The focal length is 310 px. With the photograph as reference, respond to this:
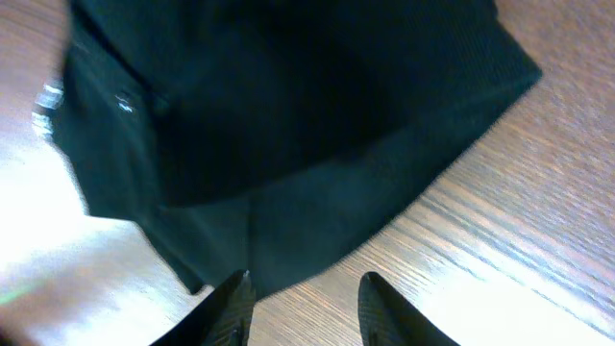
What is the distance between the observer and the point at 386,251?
17.4 centimetres

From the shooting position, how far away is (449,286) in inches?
6.53

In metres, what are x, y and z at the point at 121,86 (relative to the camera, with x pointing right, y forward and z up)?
(-0.104, 0.176, 0.049)

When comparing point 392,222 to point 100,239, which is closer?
point 392,222

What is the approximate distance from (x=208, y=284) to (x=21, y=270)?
8.59 inches

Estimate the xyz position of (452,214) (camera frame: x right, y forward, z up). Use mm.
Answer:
(76, 160, -22)

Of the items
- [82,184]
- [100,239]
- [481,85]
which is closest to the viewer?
[481,85]

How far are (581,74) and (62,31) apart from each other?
0.322 meters

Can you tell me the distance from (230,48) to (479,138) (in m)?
0.134

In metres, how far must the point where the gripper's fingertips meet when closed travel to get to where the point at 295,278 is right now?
0.103

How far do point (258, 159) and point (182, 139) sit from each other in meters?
0.048

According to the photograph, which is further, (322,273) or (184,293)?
(184,293)

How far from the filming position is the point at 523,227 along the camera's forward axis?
5.92 inches

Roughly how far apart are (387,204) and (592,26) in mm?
116

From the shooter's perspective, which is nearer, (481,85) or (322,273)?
(481,85)

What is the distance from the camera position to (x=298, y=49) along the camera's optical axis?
0.155 metres

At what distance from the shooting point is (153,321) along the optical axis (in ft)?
0.802

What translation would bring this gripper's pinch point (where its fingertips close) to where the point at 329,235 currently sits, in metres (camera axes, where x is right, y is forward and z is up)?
(0.014, 0.084, -0.002)

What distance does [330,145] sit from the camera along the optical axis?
157 mm

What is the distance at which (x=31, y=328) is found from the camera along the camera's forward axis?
302mm

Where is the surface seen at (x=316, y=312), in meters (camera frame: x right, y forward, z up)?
(0.007, 0.195, -0.088)

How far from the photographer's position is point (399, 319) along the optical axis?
6.3cm

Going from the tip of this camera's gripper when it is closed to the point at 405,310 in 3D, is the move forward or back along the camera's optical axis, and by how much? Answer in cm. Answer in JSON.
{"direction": "back", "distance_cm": 2.8}

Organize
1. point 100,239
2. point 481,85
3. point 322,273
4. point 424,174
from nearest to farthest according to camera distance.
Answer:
point 481,85
point 424,174
point 322,273
point 100,239

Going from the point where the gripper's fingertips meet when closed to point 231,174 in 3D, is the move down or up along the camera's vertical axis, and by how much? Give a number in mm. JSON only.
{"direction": "up", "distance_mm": 34}

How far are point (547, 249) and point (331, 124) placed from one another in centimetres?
12.0

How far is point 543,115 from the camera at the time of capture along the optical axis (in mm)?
141
